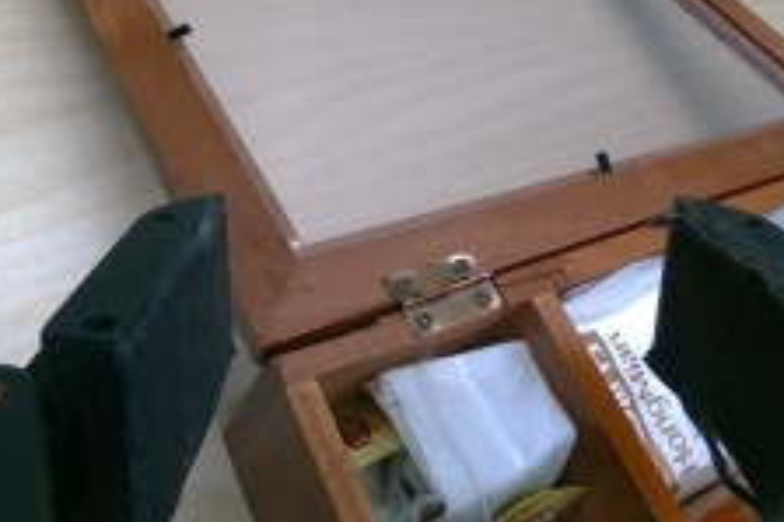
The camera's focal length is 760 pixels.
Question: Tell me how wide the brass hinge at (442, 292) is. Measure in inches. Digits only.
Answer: 0.6

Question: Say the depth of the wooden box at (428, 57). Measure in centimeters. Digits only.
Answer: 28.2

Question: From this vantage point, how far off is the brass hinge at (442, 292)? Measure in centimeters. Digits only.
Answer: 16.6

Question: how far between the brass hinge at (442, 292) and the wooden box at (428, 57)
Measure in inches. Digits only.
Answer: 5.5

